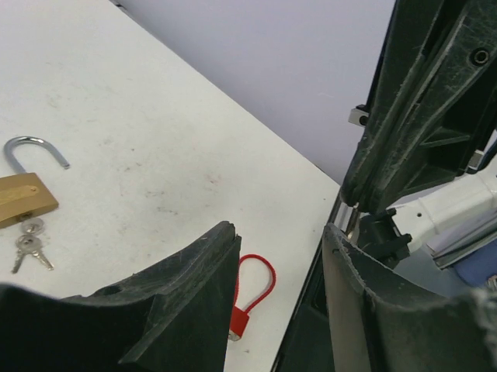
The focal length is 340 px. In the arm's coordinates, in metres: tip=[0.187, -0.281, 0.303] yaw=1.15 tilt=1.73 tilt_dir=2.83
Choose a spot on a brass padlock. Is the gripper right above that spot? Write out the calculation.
Brass padlock: at (8, 199)
Spot straight below the gripper: below the picture
Gap right in the picture: about -0.179 m
Gap up in the picture: about 0.154 m
Picture right, in the arm's axes = (cos(yaw), sin(yaw)) = (cos(1.15), sin(1.15)) = (0.408, 0.913)
Picture up, in the arm's axes = (-sin(yaw), cos(yaw)) = (-0.913, 0.408)
Move = gap right * picture right + gap up * picture up = -0.179 * (0.408, 0.913) + 0.154 * (-0.913, 0.408) = (-0.214, -0.101) m
Target = tip + move = (0.187, -0.281) + (-0.214, -0.101) = (-0.027, -0.382) m
Distance to move = sqrt((-0.214)^2 + (-0.101)^2) = 0.237 m
Lined up (within 0.02 m)? 0.237 >= 0.02, so no
